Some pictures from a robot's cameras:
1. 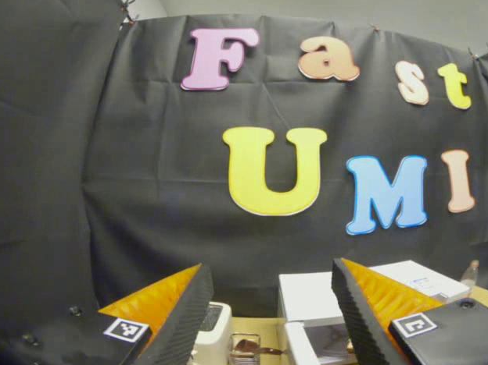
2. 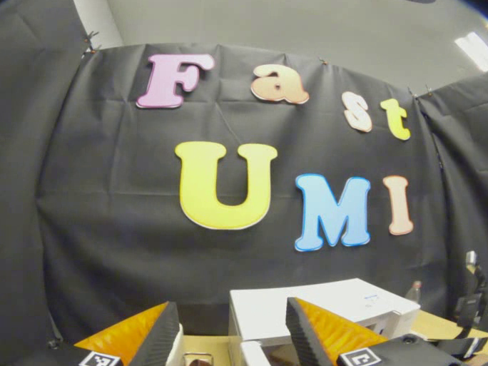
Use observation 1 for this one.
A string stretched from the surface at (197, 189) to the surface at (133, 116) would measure 0.379 m.
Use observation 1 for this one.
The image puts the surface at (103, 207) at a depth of 0.742 m.
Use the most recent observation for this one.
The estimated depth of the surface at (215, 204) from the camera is 0.716 m.
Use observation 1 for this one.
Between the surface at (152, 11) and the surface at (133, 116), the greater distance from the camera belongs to the surface at (152, 11).
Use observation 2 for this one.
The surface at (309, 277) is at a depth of 0.738 m.
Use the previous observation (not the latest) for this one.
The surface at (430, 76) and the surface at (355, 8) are 1.568 m apart.
